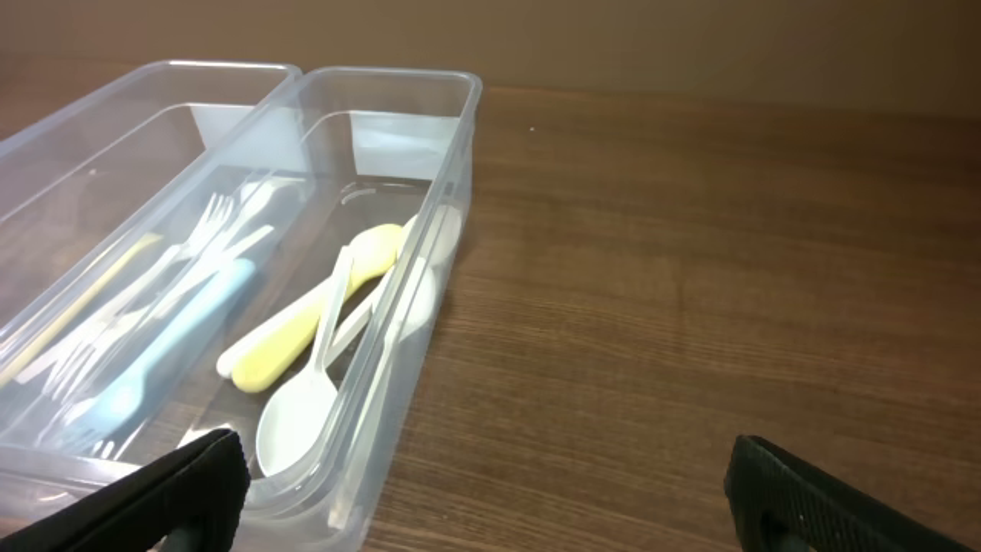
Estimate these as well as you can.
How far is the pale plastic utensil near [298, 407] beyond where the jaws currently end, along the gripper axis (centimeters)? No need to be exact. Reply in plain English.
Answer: Close to 13 centimeters.
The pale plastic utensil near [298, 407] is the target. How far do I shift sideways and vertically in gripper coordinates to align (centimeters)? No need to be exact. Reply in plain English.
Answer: The gripper should go 10 centimeters to the left and 10 centimeters down.
